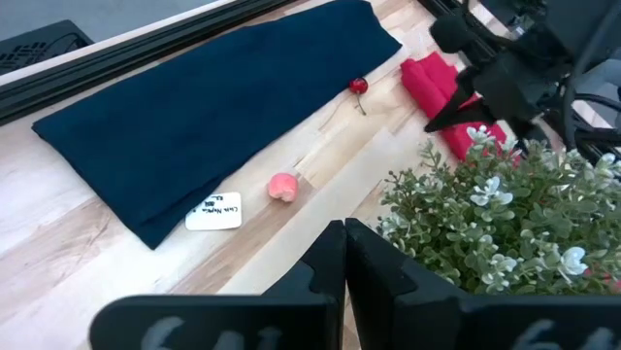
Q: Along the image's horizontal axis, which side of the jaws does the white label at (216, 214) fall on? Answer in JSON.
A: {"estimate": "left"}
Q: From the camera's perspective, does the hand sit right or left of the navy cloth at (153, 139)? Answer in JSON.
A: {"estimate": "right"}
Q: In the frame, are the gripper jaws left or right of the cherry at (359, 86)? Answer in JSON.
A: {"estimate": "left"}
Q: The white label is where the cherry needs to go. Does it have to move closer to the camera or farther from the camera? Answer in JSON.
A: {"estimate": "closer"}
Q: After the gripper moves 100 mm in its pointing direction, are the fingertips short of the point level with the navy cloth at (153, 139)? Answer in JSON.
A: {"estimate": true}
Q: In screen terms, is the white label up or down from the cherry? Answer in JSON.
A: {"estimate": "down"}
